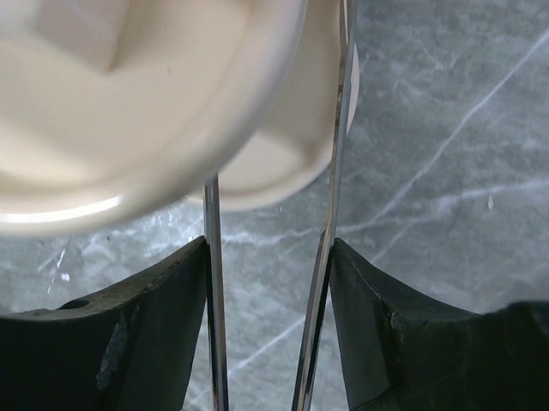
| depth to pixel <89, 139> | 91 millimetres |
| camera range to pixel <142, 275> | 101 millimetres |
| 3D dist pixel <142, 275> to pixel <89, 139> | 42 millimetres |
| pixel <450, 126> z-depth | 221 millimetres |
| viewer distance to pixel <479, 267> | 233 millimetres |
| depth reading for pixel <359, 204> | 233 millimetres |
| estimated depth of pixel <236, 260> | 246 millimetres |
